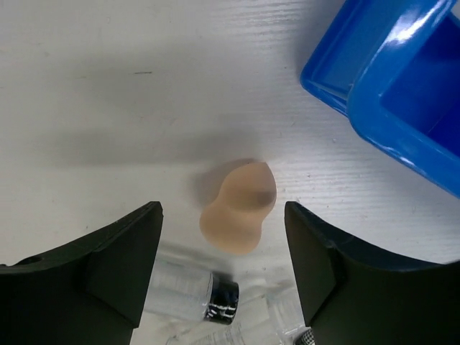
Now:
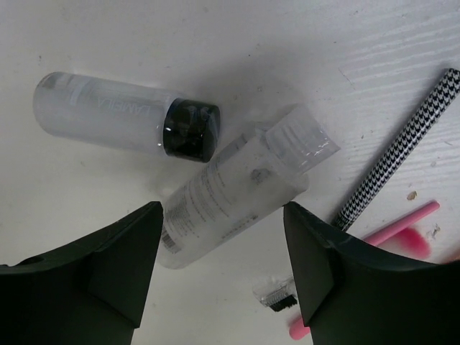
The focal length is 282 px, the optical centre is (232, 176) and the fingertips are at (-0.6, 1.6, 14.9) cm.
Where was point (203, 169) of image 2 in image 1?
[226, 327]
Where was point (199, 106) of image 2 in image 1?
[230, 291]
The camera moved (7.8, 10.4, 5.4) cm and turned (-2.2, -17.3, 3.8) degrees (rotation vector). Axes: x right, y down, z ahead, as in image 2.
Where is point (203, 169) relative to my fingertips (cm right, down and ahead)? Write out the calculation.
Match in image 1: (226, 327)
Lens distortion: small
Corrected for the turn = (226, 327) rotated by (2.2, 17.3, -3.8) degrees = (323, 317)
Disparity in y = 317 - 169 = 148 px
Pixels from centre = 317 - 176 = 141 px
Depth = (focal length × move down - pixels from centre × move ahead) / disparity = (282 × 10.4 - 141 × 5.4) / 148 = (2932.8 - 761.4) / 148 = 2171.4 / 148 = 14.7 cm
Right of the camera = (x - centre x) × depth / focal length = (203 - 232) × 14.7 / 282 = -1.5 cm
Down from the camera = (y - centre y) × depth / focal length = (169 - 176) × 14.7 / 282 = -0.4 cm
Offset = (right, down, depth) - fingertips = (-1.5, -0.4, 14.7) - (-0.6, 1.6, 14.9) = (-0.9, -2.0, -0.2) cm
Would the fingertips close on that exact spot? maybe
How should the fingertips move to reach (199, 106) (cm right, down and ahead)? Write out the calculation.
Match in image 1: (230, 291)
Lens distortion: small
Corrected for the turn = (230, 291) rotated by (2.2, 17.3, -3.8) degrees = (325, 281)
Disparity in y = 281 - 106 = 175 px
Pixels from centre = 281 - 176 = 105 px
Depth = (focal length × move down - pixels from centre × move ahead) / disparity = (282 × 10.4 - 105 × 5.4) / 175 = (2932.8 - 567) / 175 = 2365.8 / 175 = 13.5 cm
Right of the camera = (x - centre x) × depth / focal length = (199 - 232) × 13.5 / 282 = -1.6 cm
Down from the camera = (y - centre y) × depth / focal length = (106 - 176) × 13.5 / 282 = -3.4 cm
Offset = (right, down, depth) - fingertips = (-1.6, -3.4, 13.5) - (-0.6, 1.6, 14.9) = (-1.0, -5.0, -1.4) cm
Would the fingertips close on that exact spot? no
